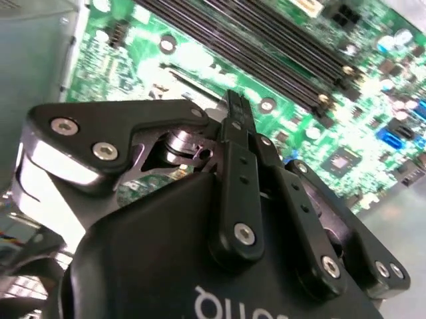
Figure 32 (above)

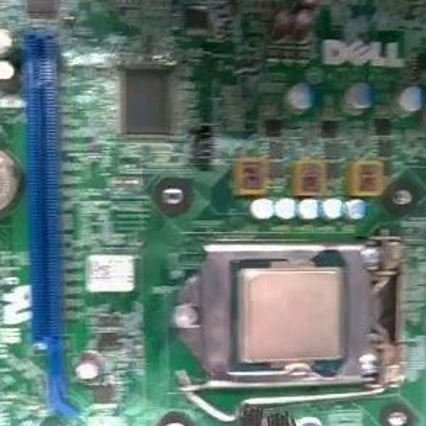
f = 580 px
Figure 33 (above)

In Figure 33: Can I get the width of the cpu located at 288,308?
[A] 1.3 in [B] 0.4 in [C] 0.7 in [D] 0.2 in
A
